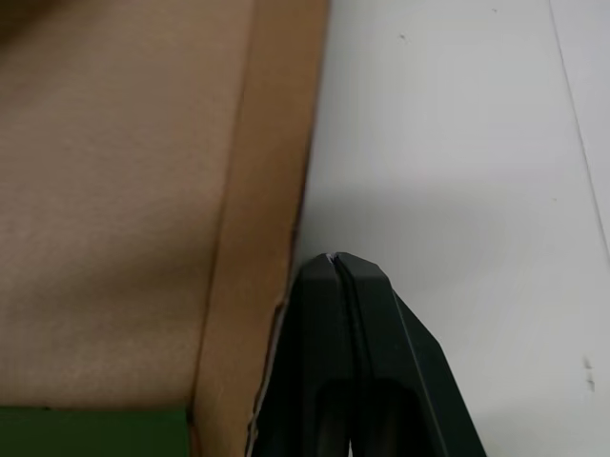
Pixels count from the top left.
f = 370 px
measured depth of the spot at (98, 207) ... 10 cm
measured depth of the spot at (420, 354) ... 6 cm
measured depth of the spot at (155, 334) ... 10 cm
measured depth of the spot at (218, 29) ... 11 cm
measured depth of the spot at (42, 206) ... 9 cm
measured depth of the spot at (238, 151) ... 11 cm
